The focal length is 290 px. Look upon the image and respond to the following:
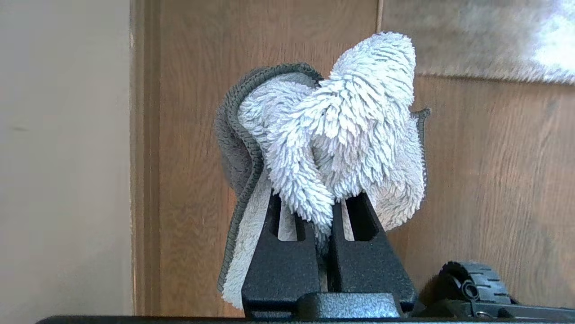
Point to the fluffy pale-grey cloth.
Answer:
(346, 121)

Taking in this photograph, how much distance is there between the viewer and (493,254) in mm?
583

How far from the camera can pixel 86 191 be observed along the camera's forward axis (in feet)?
1.251

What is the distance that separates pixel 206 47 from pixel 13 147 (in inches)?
13.51

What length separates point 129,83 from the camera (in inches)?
18.10

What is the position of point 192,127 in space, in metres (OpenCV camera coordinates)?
(-0.176, -0.072, 0.547)

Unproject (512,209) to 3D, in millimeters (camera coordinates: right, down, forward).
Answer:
(443, 86, 572)

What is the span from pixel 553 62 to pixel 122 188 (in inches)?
30.58

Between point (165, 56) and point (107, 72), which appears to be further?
point (165, 56)

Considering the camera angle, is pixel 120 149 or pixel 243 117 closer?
pixel 243 117

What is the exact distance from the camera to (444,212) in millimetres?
574

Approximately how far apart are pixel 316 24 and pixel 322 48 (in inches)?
1.73

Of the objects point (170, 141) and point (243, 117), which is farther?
point (170, 141)

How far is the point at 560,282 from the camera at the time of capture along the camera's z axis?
586 millimetres

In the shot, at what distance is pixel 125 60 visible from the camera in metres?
0.445

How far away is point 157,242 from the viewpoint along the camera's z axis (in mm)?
565

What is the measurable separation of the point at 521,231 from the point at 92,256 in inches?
29.74

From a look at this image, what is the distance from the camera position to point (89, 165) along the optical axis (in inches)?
15.09
